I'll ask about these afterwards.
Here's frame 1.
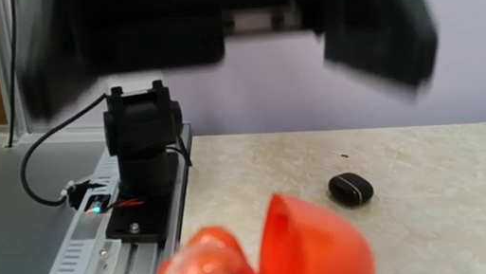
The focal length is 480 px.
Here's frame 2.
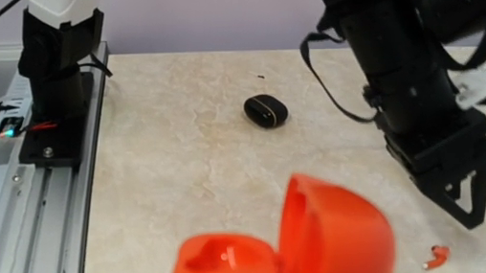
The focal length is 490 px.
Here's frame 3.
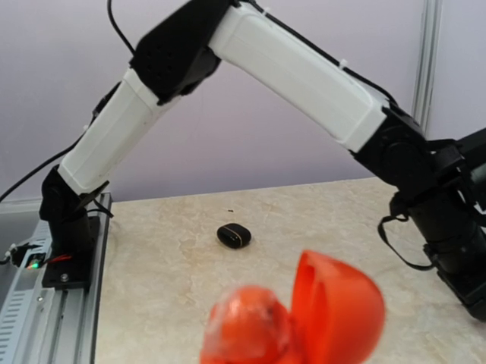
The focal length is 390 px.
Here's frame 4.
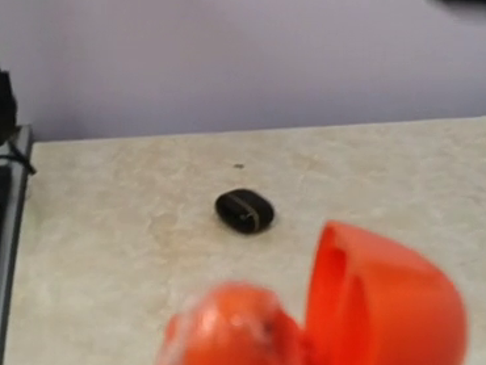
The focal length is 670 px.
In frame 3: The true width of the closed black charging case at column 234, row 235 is 5.4 centimeters.
